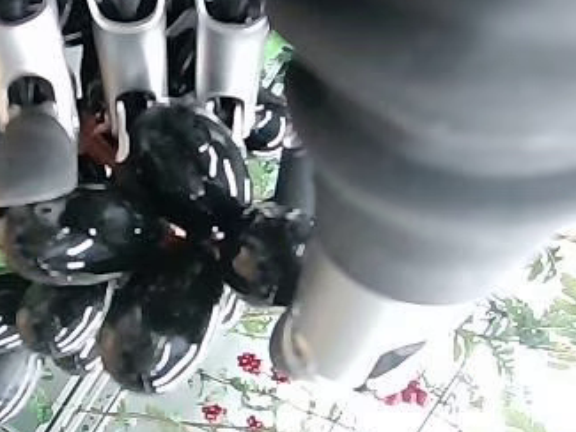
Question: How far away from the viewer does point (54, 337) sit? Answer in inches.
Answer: about 4.1 in

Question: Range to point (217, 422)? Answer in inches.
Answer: about 36.2 in

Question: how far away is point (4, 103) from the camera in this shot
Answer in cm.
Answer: about 10.5 cm

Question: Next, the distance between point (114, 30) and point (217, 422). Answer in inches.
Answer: about 35.1 in

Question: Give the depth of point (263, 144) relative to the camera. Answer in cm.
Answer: about 18.5 cm

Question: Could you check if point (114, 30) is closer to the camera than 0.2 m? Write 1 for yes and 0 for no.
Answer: 1

